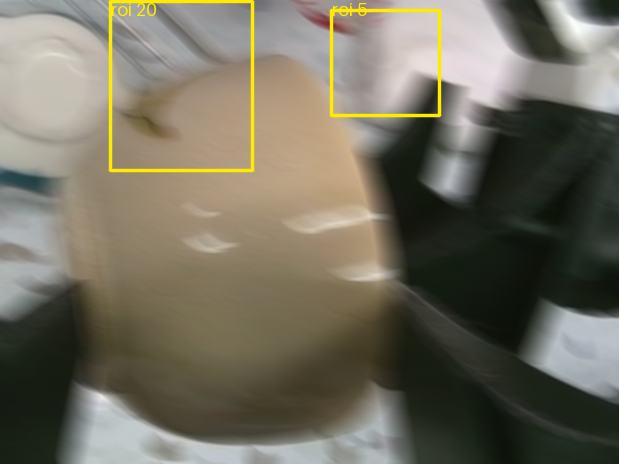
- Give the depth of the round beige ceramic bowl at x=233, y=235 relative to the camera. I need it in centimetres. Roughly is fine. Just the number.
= 13
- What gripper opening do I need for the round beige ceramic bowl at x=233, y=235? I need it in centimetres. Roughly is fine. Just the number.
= 7
